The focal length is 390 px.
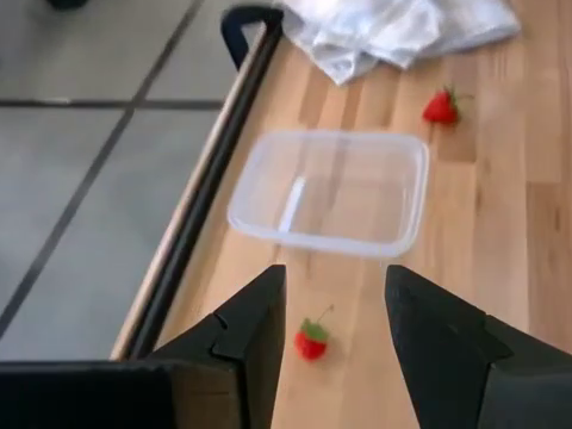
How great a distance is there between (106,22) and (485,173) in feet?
10.035

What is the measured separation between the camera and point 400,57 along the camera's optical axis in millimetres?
456

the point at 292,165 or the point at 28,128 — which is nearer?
the point at 292,165

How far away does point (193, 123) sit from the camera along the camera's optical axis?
1904 millimetres

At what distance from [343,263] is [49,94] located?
2663 millimetres

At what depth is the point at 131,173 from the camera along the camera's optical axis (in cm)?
183.8

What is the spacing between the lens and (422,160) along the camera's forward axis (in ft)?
1.286

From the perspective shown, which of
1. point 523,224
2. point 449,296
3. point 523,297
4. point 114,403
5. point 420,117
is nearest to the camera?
point 114,403

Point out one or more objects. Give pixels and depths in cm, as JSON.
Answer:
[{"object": "small red strawberry", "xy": [310, 341], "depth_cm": 31.9}]

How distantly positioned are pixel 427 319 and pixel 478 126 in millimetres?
378

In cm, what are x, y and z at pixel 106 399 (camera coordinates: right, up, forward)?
(-1.7, -1.7, 3.7)

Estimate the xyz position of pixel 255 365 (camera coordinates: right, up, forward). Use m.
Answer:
(-0.005, -0.027, 0.068)

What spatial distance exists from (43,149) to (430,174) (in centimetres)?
229.8

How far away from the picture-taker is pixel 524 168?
0.355 m

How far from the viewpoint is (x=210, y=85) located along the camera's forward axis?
203.6 centimetres

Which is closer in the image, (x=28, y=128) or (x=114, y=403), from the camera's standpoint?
(x=114, y=403)

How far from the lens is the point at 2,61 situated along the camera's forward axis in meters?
2.802

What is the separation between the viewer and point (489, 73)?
0.426 meters
